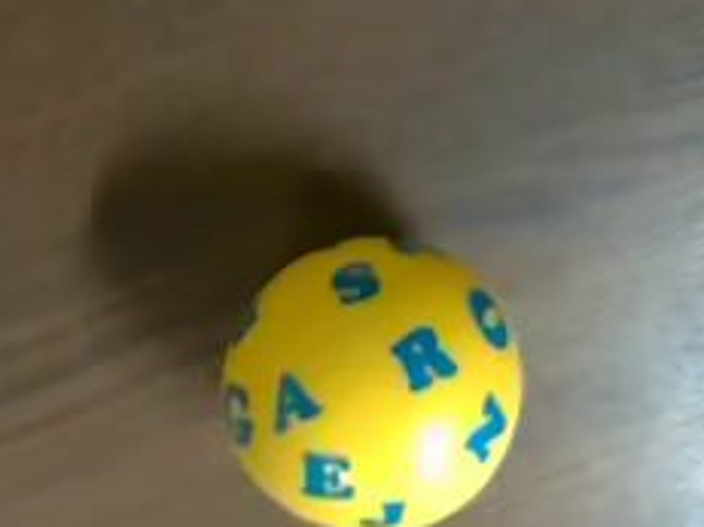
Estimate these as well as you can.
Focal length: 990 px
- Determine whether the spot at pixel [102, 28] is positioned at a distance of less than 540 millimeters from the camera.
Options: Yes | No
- Yes
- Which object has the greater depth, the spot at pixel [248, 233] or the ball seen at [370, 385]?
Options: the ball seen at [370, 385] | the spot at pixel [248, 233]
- the spot at pixel [248, 233]
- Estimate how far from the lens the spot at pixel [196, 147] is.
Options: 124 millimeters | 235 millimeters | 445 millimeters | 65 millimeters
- 235 millimeters
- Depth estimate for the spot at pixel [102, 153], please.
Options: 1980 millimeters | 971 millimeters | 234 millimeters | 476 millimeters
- 234 millimeters
